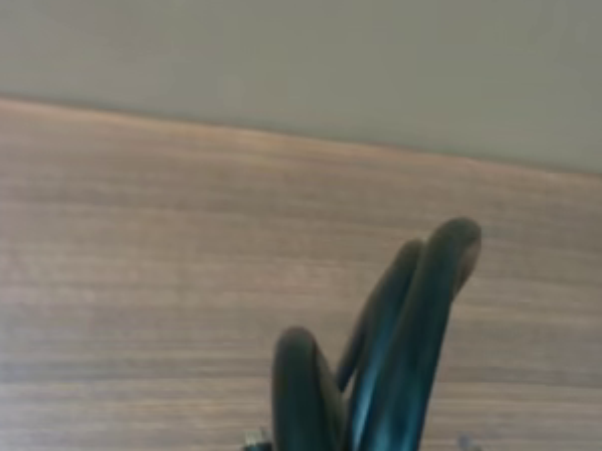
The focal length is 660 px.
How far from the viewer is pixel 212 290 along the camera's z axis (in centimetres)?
44.2

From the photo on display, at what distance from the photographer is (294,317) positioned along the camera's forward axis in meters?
0.440

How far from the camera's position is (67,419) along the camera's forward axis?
36.7 centimetres

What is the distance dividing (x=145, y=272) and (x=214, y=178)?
0.340 ft

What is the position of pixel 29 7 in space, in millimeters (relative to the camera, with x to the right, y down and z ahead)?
(-187, -150, 481)

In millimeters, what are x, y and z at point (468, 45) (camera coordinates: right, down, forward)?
(130, -139, 509)

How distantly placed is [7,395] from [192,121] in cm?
26.4

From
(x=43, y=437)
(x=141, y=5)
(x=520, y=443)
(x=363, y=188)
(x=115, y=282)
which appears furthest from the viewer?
(x=363, y=188)

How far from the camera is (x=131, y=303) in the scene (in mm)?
425

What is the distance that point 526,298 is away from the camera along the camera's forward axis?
0.487 metres

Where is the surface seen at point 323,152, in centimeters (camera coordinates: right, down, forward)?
(2.0, -6.1, 55.5)

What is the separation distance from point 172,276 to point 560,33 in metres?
0.344

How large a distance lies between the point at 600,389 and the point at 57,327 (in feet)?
1.205

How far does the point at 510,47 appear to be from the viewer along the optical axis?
0.509 metres

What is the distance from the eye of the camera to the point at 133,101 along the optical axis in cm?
54.2

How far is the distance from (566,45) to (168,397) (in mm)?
395

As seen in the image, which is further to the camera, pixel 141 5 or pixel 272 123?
pixel 272 123

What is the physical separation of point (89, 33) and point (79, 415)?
27.8 cm

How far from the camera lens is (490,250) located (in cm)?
51.4

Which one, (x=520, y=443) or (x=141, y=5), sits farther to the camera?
(x=141, y=5)

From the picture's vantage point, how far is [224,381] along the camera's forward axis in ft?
1.308

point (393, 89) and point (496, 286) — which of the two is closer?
point (496, 286)

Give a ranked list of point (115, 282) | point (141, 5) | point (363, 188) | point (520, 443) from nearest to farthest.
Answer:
point (520, 443)
point (115, 282)
point (141, 5)
point (363, 188)
